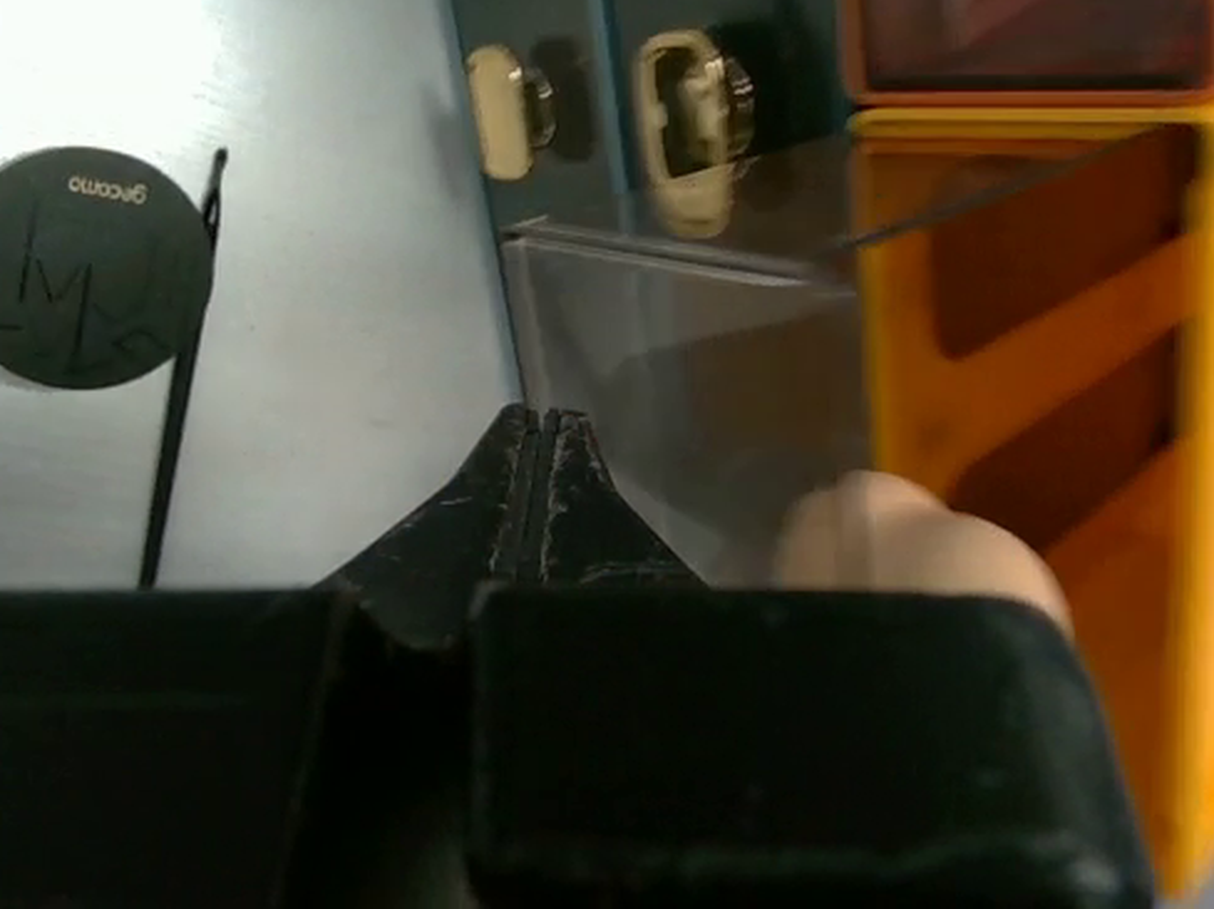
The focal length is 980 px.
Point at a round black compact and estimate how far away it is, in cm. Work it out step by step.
Position in the image: (78, 249)
Edges: (56, 151), (103, 385)
Span in pixels = √((103 − 56)² + (385 − 151)²) = 239 px
Real span ≈ 6.0 cm
Depth = focal length × real span / span in pixels = 980 × 6.0 / 239 = 24.6 cm
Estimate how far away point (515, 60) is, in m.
0.285
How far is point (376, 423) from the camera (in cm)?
33.0
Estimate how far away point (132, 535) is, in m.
0.286
